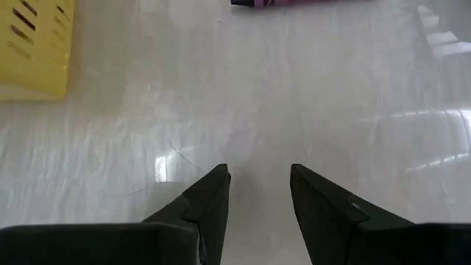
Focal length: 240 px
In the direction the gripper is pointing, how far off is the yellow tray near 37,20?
Approximately 0.6 in.
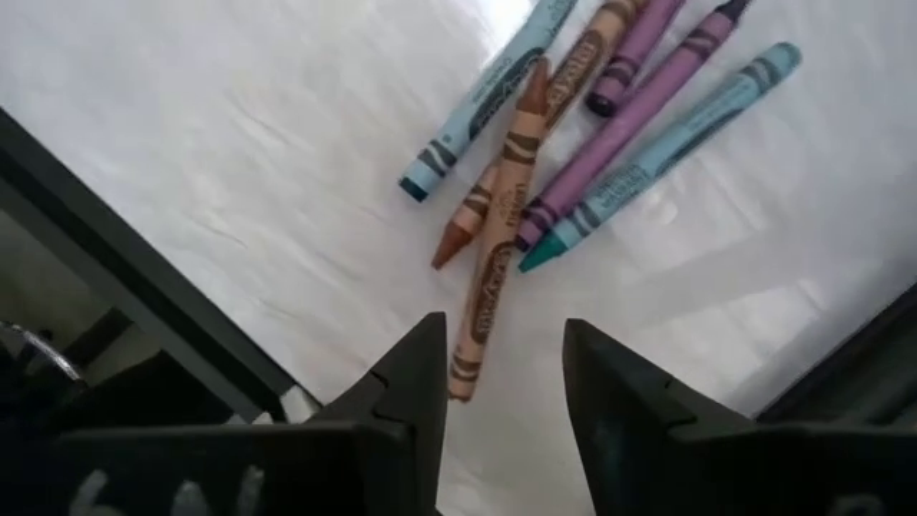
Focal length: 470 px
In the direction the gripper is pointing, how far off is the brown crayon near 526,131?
Approximately 1.0 in.
